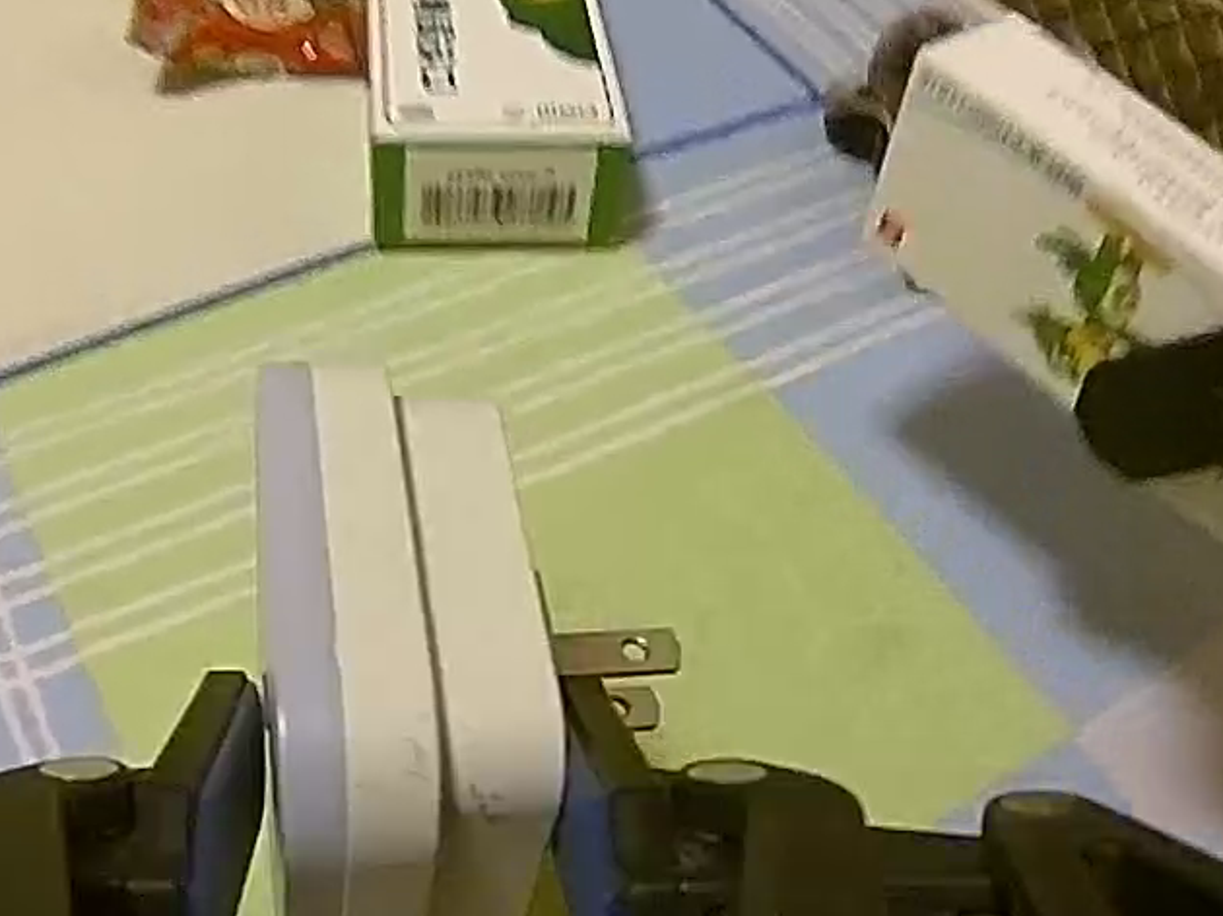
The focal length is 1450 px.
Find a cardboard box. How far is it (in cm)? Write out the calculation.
Position in the image: (497, 99)
Edge pixels: (368, 66), (611, 61)
Span in pixels = √((611 − 368)² + (66 − 61)²) = 243 px
Real span ≈ 5.6 cm
Distance = focal length × real span ÷ span in pixels = 1450 × 5.6 ÷ 243 = 33.4 cm
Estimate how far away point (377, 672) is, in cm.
12.7
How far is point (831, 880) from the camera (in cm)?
8.5
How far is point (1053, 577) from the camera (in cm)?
26.0
